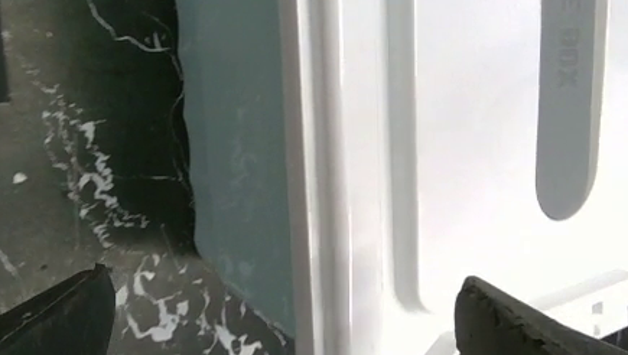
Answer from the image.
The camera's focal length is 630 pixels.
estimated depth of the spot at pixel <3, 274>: 27 cm
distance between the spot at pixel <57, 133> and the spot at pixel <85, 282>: 16 cm
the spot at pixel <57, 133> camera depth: 27 cm
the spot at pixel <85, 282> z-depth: 13 cm
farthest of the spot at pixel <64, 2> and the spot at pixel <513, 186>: the spot at pixel <64, 2>
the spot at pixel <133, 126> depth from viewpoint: 29 cm
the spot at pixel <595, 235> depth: 25 cm
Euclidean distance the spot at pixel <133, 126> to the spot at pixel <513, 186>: 17 cm
